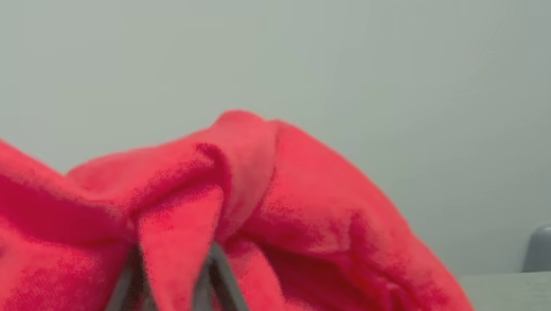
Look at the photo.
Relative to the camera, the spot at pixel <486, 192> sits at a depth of 672 mm.
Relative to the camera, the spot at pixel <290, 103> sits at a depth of 604 mm.
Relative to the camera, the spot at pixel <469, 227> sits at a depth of 691 mm.
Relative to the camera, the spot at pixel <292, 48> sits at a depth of 582 mm.
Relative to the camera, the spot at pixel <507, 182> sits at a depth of 671 mm.
